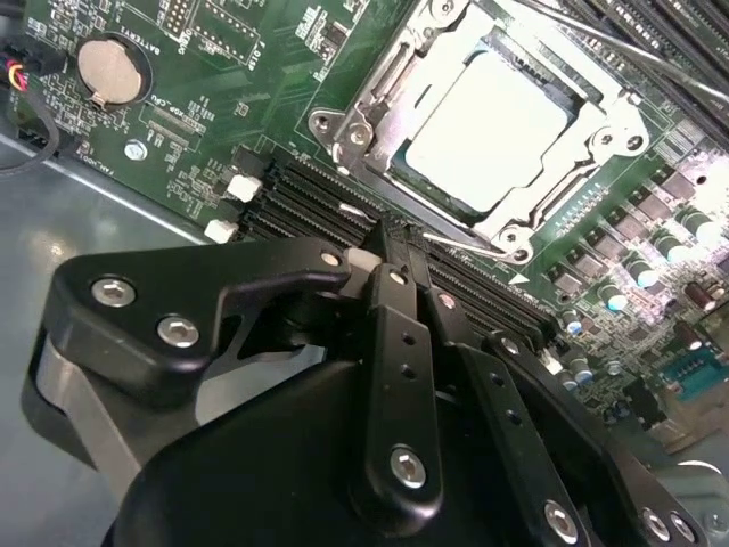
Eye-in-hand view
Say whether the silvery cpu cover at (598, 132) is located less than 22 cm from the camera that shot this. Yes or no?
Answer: yes
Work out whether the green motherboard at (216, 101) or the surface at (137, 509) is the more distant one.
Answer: the green motherboard at (216, 101)
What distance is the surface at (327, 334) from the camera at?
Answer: 11.2 cm
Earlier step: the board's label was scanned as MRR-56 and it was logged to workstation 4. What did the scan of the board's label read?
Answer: MRR-56
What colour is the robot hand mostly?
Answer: The robot hand is mostly black.
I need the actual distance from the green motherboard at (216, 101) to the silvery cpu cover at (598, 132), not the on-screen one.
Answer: 12.9 cm
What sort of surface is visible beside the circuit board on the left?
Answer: A grey metal surface
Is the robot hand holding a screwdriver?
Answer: No, it isn't.
